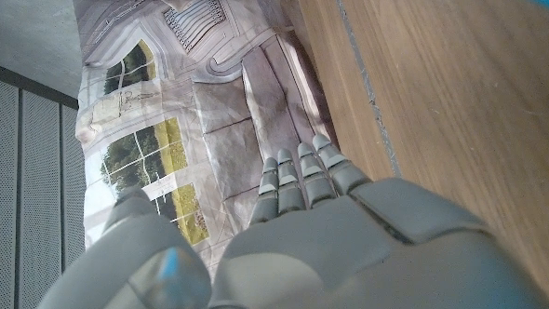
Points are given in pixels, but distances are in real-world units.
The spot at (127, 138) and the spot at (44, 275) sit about 1.087 meters from each other.
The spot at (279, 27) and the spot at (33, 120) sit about 1.466 meters from each other.
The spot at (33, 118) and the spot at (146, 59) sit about 0.991 meters from each other.
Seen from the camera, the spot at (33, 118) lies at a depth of 1.132 meters.
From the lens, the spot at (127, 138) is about 0.594 meters away.
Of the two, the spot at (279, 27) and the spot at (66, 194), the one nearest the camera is the spot at (279, 27).
